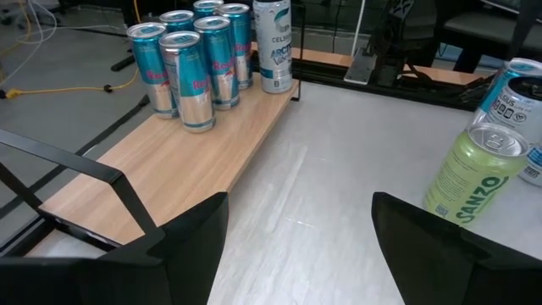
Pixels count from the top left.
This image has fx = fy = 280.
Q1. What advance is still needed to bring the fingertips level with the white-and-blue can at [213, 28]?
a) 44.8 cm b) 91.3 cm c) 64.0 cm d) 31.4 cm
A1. d

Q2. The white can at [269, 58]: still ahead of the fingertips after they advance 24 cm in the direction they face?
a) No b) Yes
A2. b

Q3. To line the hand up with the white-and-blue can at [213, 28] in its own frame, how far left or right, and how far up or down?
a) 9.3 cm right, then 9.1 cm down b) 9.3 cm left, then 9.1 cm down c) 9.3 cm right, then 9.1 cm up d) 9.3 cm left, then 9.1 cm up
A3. d

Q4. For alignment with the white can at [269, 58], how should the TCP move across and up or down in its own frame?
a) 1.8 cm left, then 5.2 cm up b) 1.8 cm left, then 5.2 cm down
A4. a

